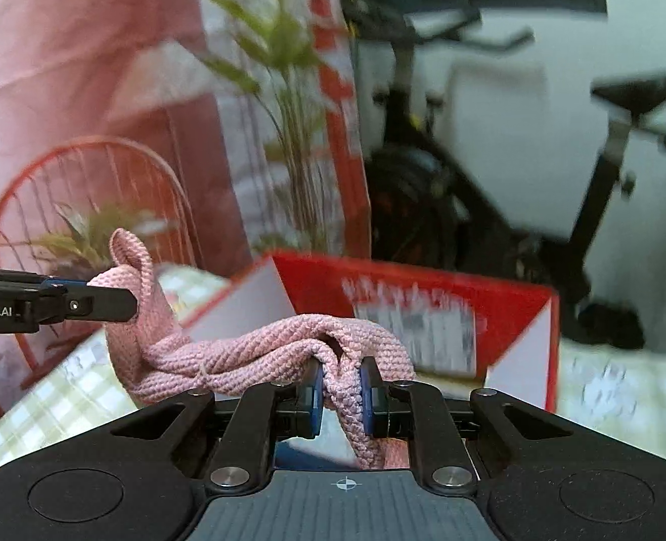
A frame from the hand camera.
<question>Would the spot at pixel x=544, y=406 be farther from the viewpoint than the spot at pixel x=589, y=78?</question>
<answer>no</answer>
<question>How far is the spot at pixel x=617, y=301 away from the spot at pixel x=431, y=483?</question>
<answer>1299 millimeters</answer>
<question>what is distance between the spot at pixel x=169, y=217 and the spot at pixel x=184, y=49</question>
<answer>329 millimeters</answer>
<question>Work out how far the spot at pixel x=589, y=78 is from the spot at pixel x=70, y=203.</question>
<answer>1267 millimeters</answer>
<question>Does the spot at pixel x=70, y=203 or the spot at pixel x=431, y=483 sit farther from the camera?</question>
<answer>the spot at pixel x=70, y=203</answer>
